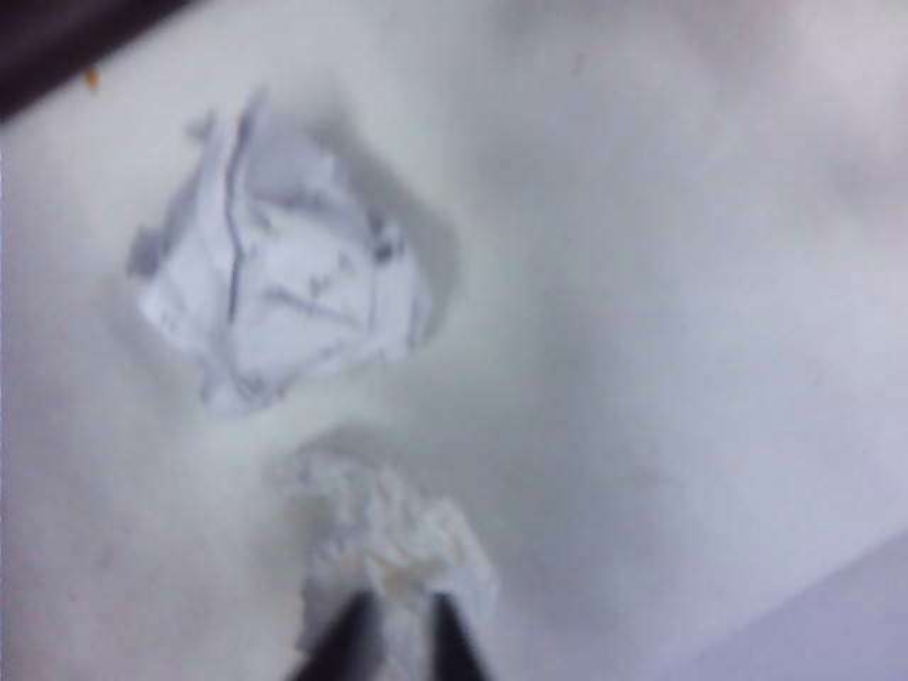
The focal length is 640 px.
Question: If you convert top-origin pixel y to y-up coordinates using y' = height - y, which has the larger y', the larger printed wad at pixel x=278, y=292 or the small pale wad at pixel x=406, y=545?
Answer: The larger printed wad.

Question: In a NumPy image array indexed as img[row, col] with row 0 at the top, is the row index of the small pale wad at pixel x=406, y=545 larger than that of the larger printed wad at pixel x=278, y=292?
Answer: Yes.

